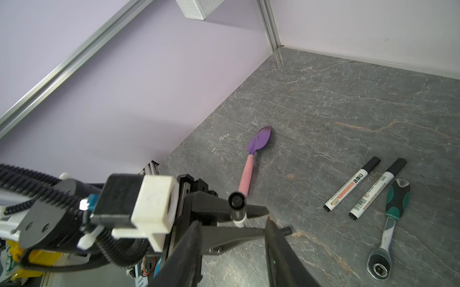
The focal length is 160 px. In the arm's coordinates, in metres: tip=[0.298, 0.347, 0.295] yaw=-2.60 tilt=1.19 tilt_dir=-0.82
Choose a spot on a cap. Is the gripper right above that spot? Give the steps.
Cap: at (372, 162)
Spot straight below the gripper: (304, 263)
Gap right in the image ≈ 0.164 m
Gap up in the image ≈ 0.144 m
Image right, in the arm's axes = (cos(yaw), sin(yaw)) = (cos(-2.60), sin(-2.60)) = (-0.857, -0.516)
Image up, in the arm's axes = (-sin(yaw), cos(yaw)) = (0.516, -0.857)
Move = gap right × image right + gap up × image up = 0.164 × (-0.857, -0.516) + 0.144 × (0.516, -0.857) = (-0.066, -0.208) m
Target = tip + move = (0.298, 0.347) + (-0.066, -0.208) = (0.232, 0.139) m
Distance to move = √((-0.066)² + (-0.208)²) = 0.218 m
Lined up (within 0.02 m)? 0.218 ≥ 0.02, so no
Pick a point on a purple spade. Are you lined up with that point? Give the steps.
Purple spade: at (259, 140)
Spot straight below the gripper: (304, 263)
Gap right in the image ≈ -0.048 m
Gap up in the image ≈ 0.260 m
Image right, in the arm's axes = (cos(yaw), sin(yaw)) = (cos(-2.60), sin(-2.60)) = (-0.857, -0.516)
Image up, in the arm's axes = (-sin(yaw), cos(yaw)) = (0.516, -0.857)
Move = gap right × image right + gap up × image up = -0.048 × (-0.857, -0.516) + 0.260 × (0.516, -0.857) = (0.175, -0.198) m
Target = tip + move = (0.298, 0.347) + (0.175, -0.198) = (0.473, 0.149) m
Distance to move = √(0.175² + (-0.198)²) = 0.264 m
Lined up (within 0.02 m)? 0.264 ≥ 0.02, so no
